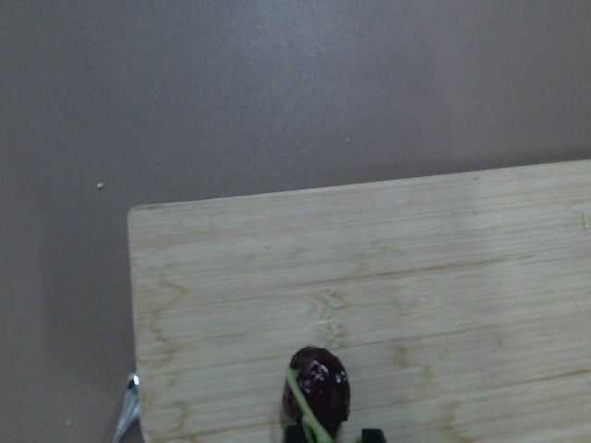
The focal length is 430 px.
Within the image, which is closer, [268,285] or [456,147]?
[268,285]

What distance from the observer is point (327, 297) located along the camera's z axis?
0.166m

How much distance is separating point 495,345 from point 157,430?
0.132m

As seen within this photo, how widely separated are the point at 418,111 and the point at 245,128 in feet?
0.273

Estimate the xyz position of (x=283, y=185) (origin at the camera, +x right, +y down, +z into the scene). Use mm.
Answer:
(-6, -15, 191)

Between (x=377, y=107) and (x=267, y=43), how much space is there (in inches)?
2.40

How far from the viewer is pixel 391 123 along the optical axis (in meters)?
0.202

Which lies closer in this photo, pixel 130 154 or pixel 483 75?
pixel 130 154

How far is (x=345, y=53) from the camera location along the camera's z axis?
20.8cm

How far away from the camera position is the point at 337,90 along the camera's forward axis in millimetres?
203

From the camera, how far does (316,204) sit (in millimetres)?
174

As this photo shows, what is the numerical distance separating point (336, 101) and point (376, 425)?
14.0cm

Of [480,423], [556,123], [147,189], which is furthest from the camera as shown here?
[556,123]

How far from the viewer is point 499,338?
0.168 metres

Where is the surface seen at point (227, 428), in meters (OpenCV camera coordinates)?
(-0.025, 0.076, 0.155)

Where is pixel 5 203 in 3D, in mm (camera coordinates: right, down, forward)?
(-123, -7, 180)

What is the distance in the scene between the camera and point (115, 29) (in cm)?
20.1

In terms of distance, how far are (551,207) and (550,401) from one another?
3.09 inches

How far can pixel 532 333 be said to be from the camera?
0.170 metres

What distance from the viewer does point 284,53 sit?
0.205 metres

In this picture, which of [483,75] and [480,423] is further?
[483,75]

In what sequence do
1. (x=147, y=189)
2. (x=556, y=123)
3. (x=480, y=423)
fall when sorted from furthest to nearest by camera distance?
(x=556, y=123) → (x=147, y=189) → (x=480, y=423)

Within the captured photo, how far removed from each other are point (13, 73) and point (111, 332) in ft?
0.412
